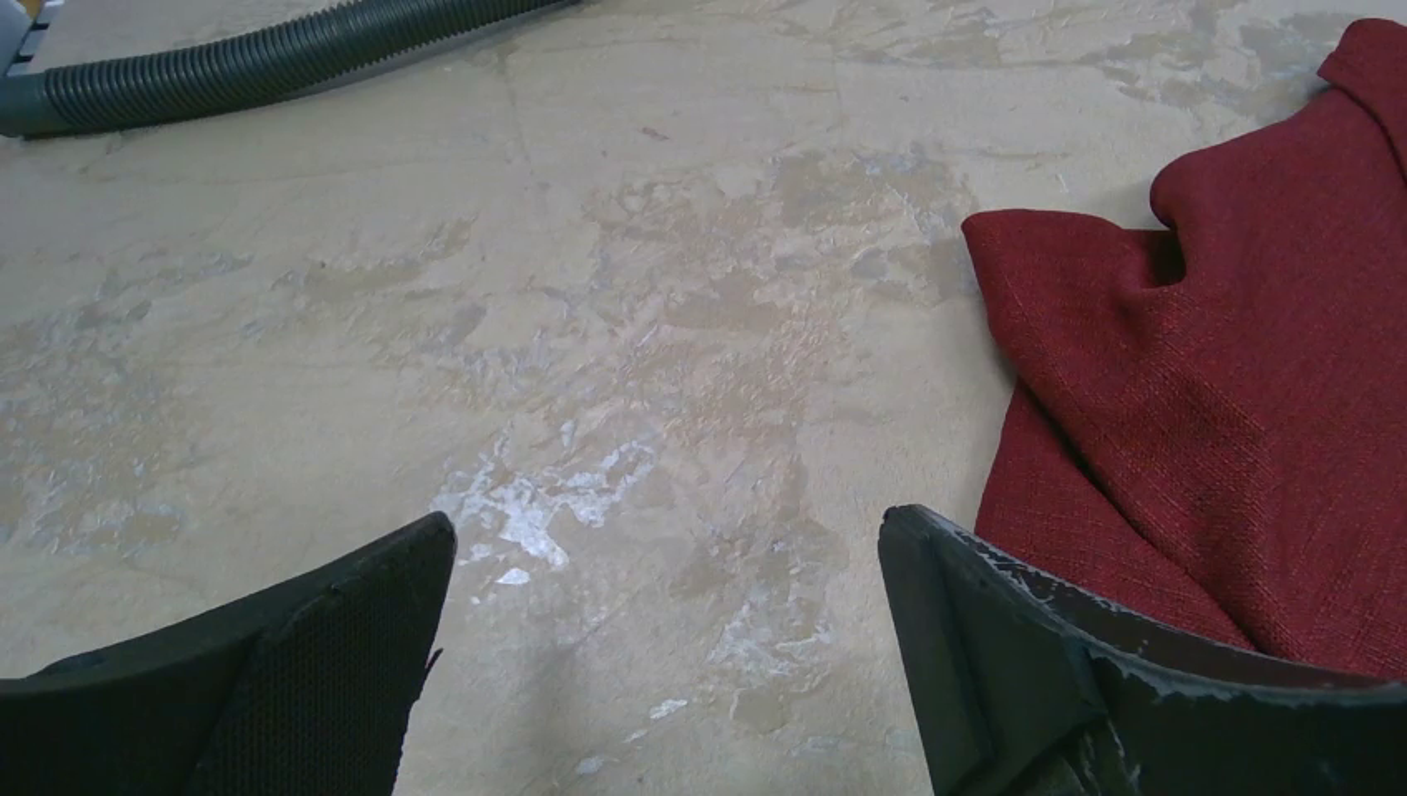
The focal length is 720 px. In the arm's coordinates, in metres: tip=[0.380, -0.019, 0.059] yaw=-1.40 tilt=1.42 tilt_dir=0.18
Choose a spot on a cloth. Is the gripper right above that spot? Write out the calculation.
Cloth: at (1198, 480)
Going straight down, the gripper lands at: (694, 601)
Offset right in the picture ≈ 0.127 m
Offset up in the picture ≈ 0.020 m
Picture right, in the arm's axes = (cos(yaw), sin(yaw)) = (cos(-1.40), sin(-1.40)) = (0.170, -0.985)
Picture up, in the arm's axes = (-sin(yaw), cos(yaw)) = (0.985, 0.170)
Move = offset right * picture right + offset up * picture up = 0.127 * (0.170, -0.985) + 0.020 * (0.985, 0.170) = (0.041, -0.122) m
Target = tip + move = (0.380, -0.019) + (0.041, -0.122) = (0.421, -0.141) m
Length of the move = sqrt(0.041^2 + (-0.122)^2) = 0.129 m
Lined up (within 0.02 m)? 0.129 >= 0.02, so no
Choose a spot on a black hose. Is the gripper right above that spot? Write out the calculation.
Black hose: at (226, 75)
Going straight down, the gripper lands at: (694, 601)
Offset right in the picture ≈ -0.195 m
Offset up in the picture ≈ 0.215 m
Picture right, in the arm's axes = (cos(yaw), sin(yaw)) = (cos(-1.40), sin(-1.40)) = (0.170, -0.985)
Picture up, in the arm's axes = (-sin(yaw), cos(yaw)) = (0.985, 0.170)
Move = offset right * picture right + offset up * picture up = -0.195 * (0.170, -0.985) + 0.215 * (0.985, 0.170) = (0.179, 0.229) m
Target = tip + move = (0.380, -0.019) + (0.179, 0.229) = (0.559, 0.210) m
Length of the move = sqrt(0.179^2 + 0.229^2) = 0.291 m
Lined up (within 0.02 m)? 0.291 >= 0.02, so no
